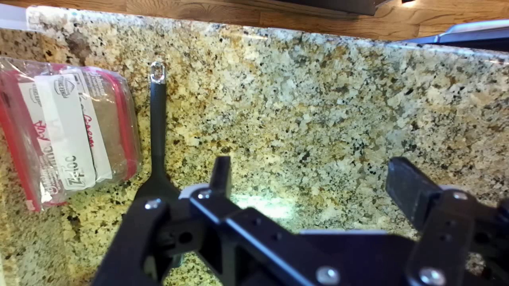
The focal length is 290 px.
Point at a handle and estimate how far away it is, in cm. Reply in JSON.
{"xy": [158, 80], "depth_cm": 42.7}
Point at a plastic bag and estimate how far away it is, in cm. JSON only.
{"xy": [68, 119], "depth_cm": 37.1}
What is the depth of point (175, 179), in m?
0.48
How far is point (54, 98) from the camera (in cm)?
36.0
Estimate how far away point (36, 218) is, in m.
0.45
